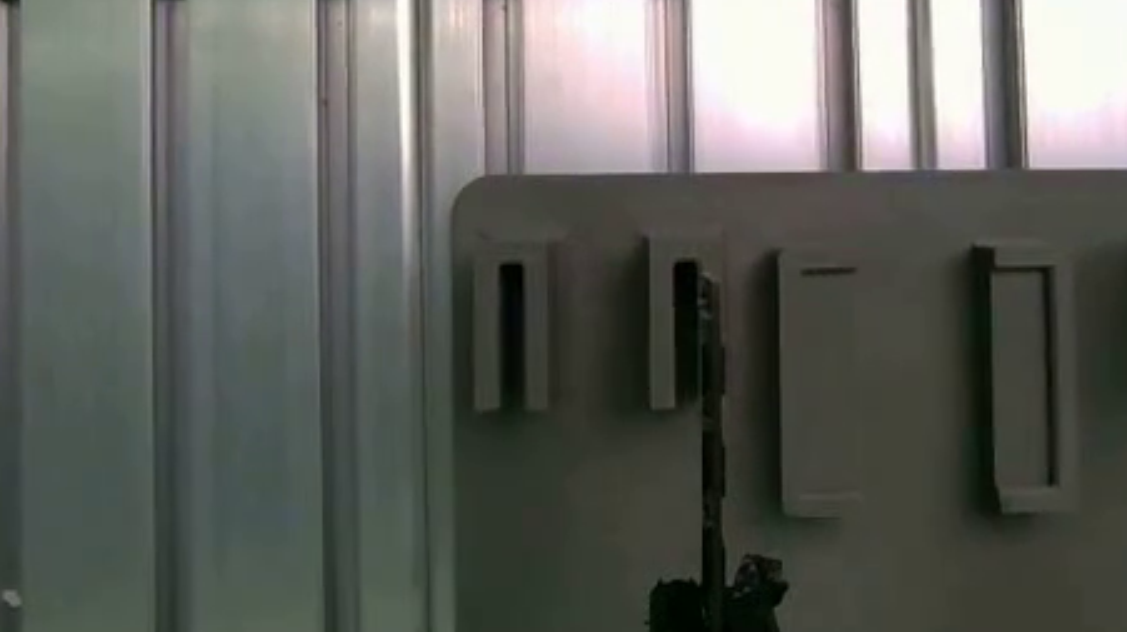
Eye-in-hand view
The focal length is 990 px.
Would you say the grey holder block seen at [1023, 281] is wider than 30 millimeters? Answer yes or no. no
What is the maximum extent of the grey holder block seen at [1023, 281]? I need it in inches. 2 inches
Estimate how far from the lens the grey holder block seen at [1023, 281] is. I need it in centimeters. 22 centimeters
